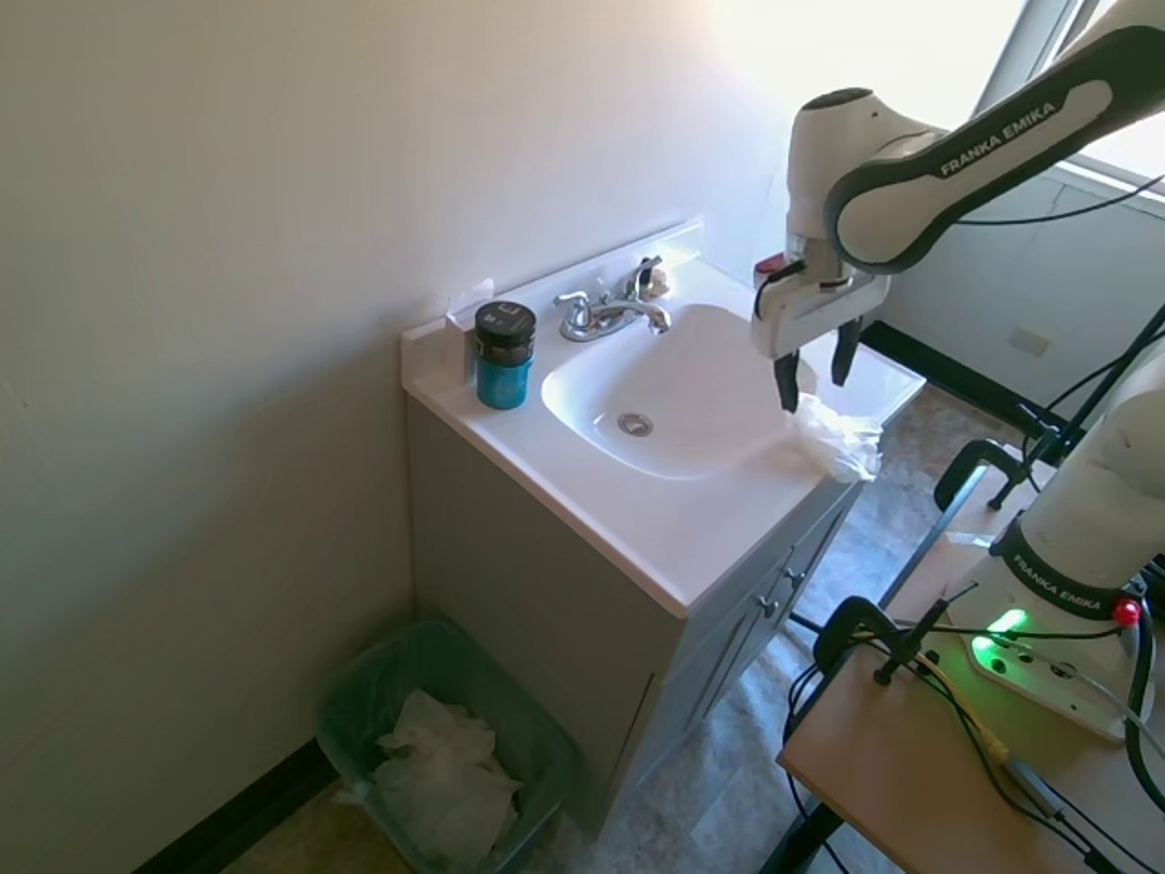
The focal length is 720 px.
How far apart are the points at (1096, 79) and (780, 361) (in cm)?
38.9
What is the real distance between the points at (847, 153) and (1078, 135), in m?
0.203
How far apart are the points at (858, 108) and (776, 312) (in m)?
0.202
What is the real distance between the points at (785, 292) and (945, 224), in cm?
19.2
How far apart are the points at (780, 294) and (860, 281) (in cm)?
12.4
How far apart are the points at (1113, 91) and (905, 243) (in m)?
0.162
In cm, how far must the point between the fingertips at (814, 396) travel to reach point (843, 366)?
4.9
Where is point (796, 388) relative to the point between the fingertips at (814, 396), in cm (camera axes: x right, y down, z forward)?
-3.6, -0.6, -4.6
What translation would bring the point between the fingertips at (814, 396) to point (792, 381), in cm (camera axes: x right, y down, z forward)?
-4.3, -1.4, -5.6
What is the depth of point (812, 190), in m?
0.711
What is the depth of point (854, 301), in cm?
82.4
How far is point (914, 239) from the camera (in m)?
0.603
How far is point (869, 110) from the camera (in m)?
0.667
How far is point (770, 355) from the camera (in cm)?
78.5
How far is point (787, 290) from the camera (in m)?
0.764
